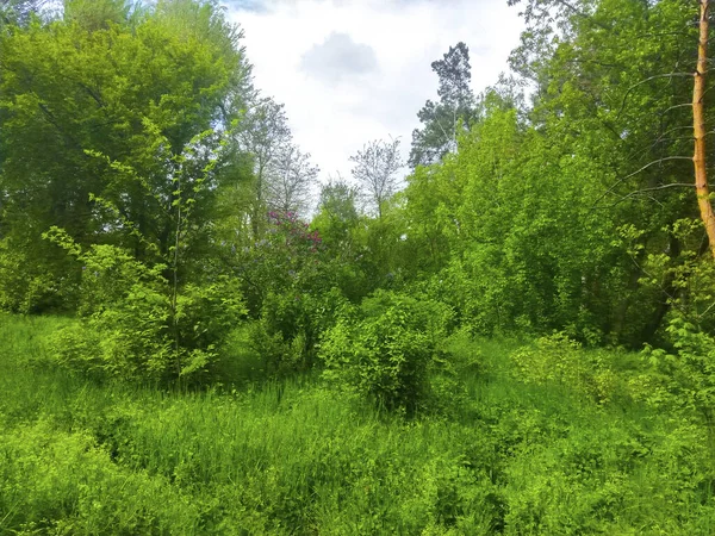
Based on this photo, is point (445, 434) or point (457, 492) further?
point (445, 434)

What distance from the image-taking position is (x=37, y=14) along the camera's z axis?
1529cm

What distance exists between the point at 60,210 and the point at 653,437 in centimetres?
1461

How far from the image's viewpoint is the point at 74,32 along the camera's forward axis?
12.4 meters

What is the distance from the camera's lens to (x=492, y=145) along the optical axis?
1409 centimetres

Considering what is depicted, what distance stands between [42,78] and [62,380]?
9.97m

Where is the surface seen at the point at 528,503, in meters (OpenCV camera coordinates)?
(1.19, 1.63, 2.92)

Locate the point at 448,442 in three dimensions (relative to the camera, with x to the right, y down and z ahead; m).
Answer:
(0.86, 1.64, 3.95)

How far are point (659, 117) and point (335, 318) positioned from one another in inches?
378

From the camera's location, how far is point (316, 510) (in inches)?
118

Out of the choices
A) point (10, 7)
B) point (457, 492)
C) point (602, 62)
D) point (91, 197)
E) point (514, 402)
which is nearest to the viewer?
point (457, 492)

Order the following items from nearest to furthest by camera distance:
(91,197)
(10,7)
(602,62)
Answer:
(91,197) → (602,62) → (10,7)

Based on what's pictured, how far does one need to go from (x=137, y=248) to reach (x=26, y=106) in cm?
449

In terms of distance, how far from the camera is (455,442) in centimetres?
394

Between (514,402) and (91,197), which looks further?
(91,197)

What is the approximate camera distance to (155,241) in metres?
11.1

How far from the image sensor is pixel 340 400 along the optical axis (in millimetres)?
4887

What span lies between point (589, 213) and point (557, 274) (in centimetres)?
154

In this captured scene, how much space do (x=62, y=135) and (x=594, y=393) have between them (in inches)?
542

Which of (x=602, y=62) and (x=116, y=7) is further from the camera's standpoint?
(x=116, y=7)

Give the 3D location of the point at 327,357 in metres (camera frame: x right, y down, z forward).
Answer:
(-0.42, 1.25, 5.83)

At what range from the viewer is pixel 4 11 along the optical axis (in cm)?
1468

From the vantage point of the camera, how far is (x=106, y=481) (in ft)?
9.41
